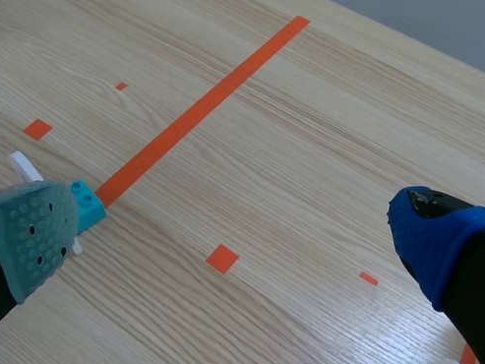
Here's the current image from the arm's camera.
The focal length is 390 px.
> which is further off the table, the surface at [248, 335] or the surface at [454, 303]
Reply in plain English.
It's the surface at [454, 303].
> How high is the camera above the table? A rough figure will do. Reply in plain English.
The camera is at 0.30 meters.
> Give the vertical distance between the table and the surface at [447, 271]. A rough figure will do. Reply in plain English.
Its height is 0.22 meters.
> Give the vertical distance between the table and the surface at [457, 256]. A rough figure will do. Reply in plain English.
Its height is 0.22 meters.
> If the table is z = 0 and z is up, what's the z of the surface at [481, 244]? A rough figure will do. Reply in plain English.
Its height is 0.23 meters.
